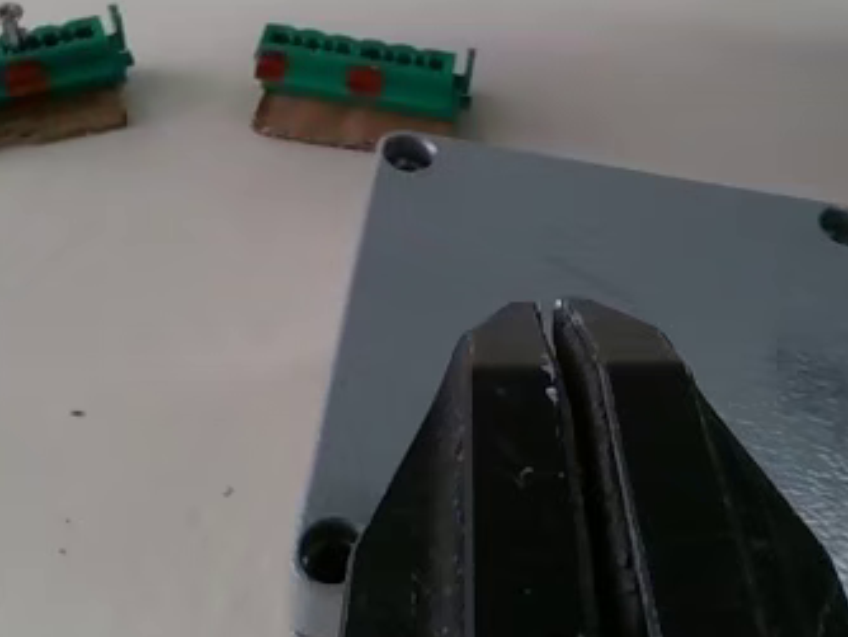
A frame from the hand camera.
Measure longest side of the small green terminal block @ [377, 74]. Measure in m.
Probably 0.05m.
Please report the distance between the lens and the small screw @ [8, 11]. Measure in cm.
I'd say 21cm.
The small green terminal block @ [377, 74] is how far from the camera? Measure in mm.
Maybe 226mm.
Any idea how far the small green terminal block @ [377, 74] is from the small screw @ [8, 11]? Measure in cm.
Looks like 8cm.
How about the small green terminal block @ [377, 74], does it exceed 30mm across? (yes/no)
No
